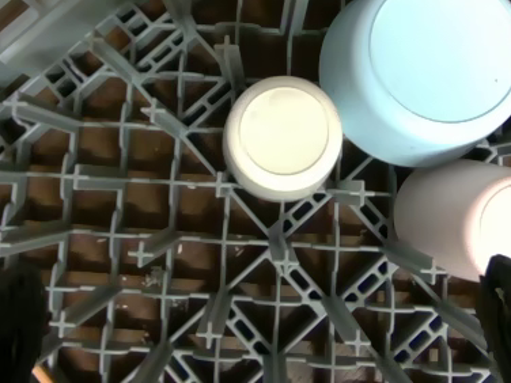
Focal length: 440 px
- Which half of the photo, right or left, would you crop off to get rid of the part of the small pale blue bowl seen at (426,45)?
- right
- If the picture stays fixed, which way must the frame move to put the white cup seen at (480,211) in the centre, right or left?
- right
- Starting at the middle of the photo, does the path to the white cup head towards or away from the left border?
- away from
